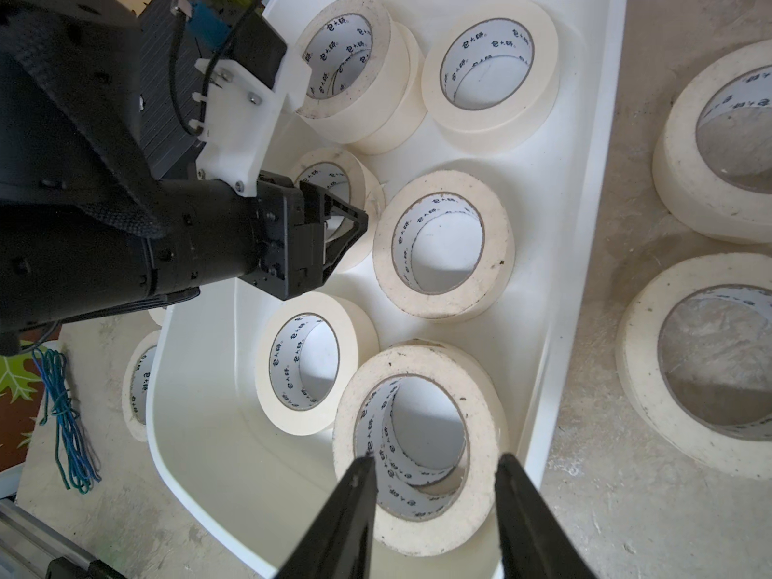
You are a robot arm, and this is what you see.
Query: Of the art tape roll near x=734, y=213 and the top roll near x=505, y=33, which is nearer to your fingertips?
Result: art tape roll
